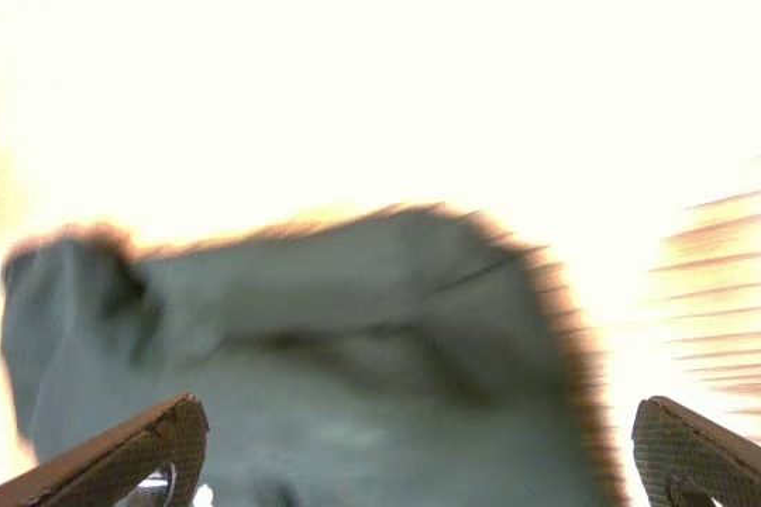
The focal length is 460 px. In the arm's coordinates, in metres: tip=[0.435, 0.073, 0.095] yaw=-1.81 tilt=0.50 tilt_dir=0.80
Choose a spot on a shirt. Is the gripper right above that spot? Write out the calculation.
Shirt: pixel (324, 324)
Spot straight below the gripper: (528, 296)
Error right in the picture ≈ -0.104 m
Error up in the picture ≈ -0.029 m
Picture right, in the arm's axes = (cos(yaw), sin(yaw)) = (cos(-1.81), sin(-1.81)) = (-0.237, -0.972)
Picture up, in the arm's axes = (-sin(yaw), cos(yaw)) = (0.972, -0.237)
Move = error right × picture right + error up × picture up = -0.104 × (-0.237, -0.972) + (-0.029) × (0.972, -0.237) = (-0.004, 0.108) m
Goal = tip + move = (0.435, 0.073) + (-0.004, 0.108) = (0.431, 0.181) m
Length of the move = √((-0.004)² + 0.108²) = 0.108 m
Lined up (within 0.02 m)? 0.108 ≥ 0.02, so no
